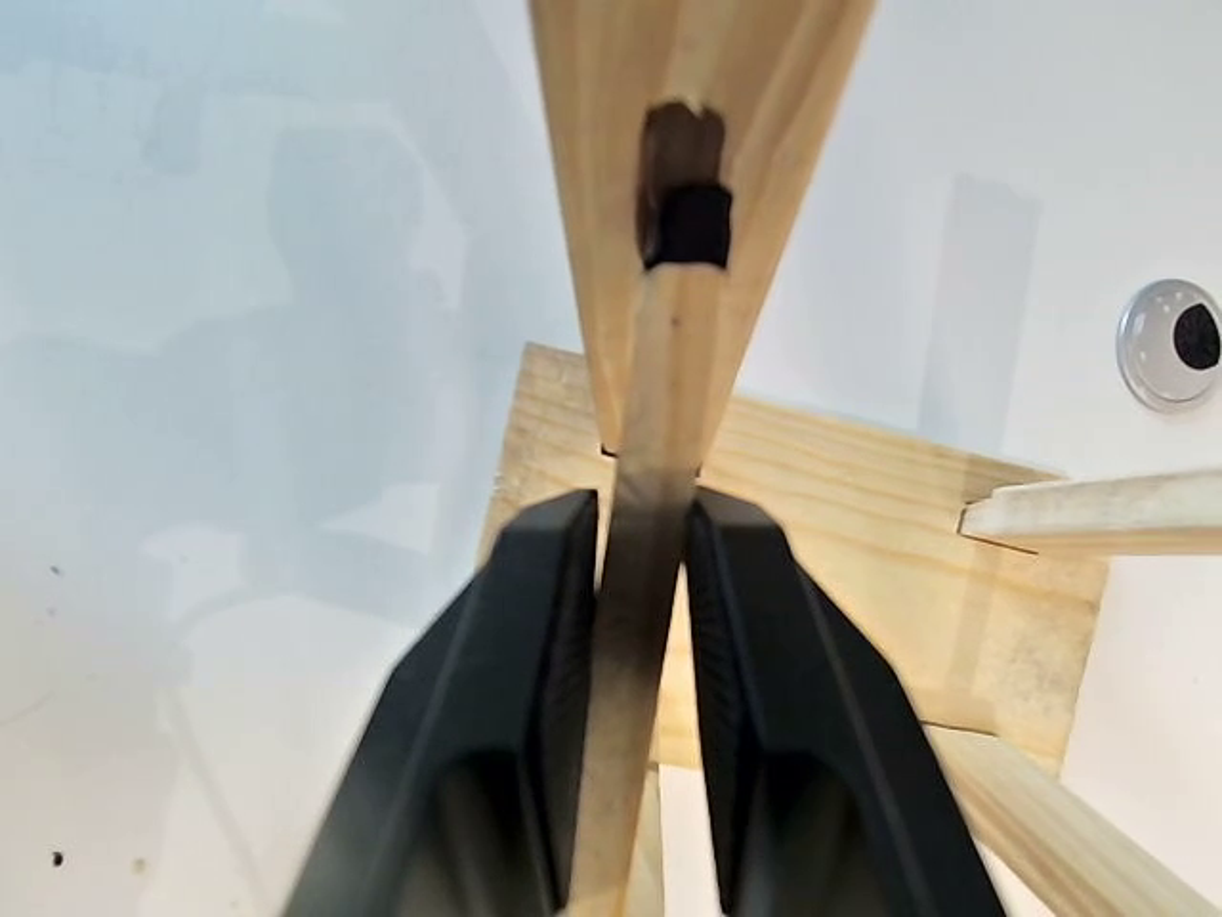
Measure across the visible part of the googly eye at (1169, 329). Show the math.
Real span ≈ 5.7 cm
Endpoints: (1169, 279), (1169, 411)
Apparent span = 411 - 279 = 132 px
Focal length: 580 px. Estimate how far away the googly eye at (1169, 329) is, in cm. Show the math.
Distance = focal length × real span / apparent span = 580 × 5.7 / 132 = 25.0 cm
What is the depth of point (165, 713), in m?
0.20
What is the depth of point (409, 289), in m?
0.21
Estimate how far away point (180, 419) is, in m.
0.20
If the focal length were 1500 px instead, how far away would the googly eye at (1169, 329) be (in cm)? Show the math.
Distance = focal length × real span / apparent span = 1500 × 5.7 / 132 = 64.8 cm
